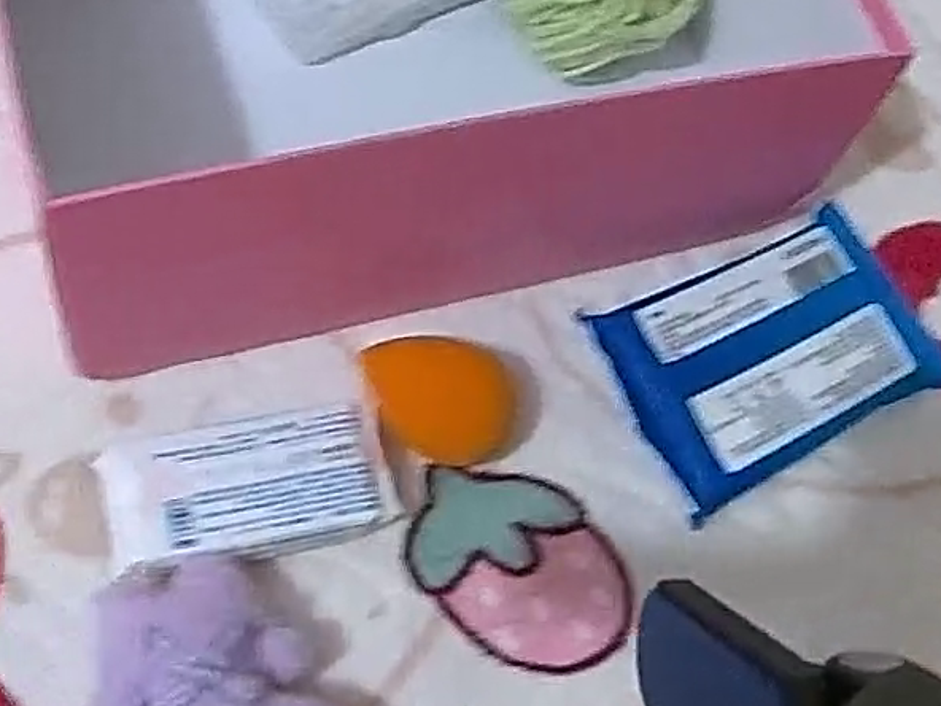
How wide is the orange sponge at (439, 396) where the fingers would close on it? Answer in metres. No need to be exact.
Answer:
For the orange sponge at (439, 396), the width is 0.04 metres.
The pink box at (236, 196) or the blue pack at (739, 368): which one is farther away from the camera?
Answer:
Of the pink box at (236, 196) and the blue pack at (739, 368), the one farther from the camera is the blue pack.
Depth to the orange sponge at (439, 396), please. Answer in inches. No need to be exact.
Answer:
Looking through the camera, the orange sponge at (439, 396) is about 14 inches away.
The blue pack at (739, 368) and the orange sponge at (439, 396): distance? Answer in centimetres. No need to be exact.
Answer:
The blue pack at (739, 368) and the orange sponge at (439, 396) are 11 centimetres apart.
